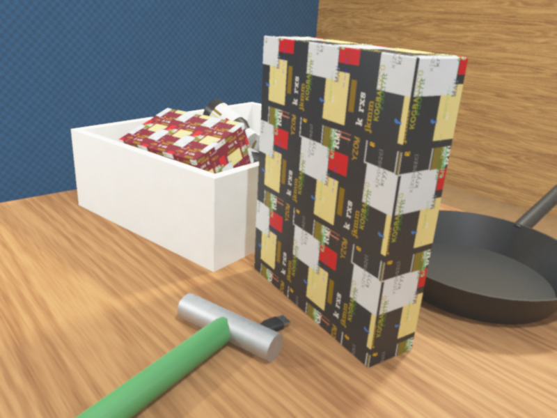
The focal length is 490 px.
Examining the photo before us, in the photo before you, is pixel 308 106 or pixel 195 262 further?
pixel 195 262

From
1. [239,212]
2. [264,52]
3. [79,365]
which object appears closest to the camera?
[79,365]

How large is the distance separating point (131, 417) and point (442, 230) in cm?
49.4

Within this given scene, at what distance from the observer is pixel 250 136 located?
2.660 feet

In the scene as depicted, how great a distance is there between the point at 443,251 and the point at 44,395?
1.677ft

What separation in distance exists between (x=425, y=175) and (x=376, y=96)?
0.075m

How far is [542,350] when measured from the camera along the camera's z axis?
1.607 ft

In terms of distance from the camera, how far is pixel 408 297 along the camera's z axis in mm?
444

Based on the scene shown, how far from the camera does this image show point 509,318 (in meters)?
0.518

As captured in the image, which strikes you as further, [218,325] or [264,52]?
[264,52]

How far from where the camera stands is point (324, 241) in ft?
1.556

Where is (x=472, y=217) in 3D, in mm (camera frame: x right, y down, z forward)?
(279, 12, 704)

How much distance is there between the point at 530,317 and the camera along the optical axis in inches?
20.40

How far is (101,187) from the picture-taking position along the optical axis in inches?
27.97

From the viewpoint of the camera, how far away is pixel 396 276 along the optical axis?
424 mm

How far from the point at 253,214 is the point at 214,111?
0.876 ft

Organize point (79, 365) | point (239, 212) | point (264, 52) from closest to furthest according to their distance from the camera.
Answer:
point (79, 365) < point (264, 52) < point (239, 212)

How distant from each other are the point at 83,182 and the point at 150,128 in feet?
0.421

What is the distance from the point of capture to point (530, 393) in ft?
1.412

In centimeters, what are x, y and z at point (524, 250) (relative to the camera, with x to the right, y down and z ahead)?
(33.2, 5.6, 66.0)

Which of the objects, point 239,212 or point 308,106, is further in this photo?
point 239,212

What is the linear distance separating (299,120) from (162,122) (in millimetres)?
333

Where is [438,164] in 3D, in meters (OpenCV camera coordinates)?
(0.131, -0.036, 0.401)
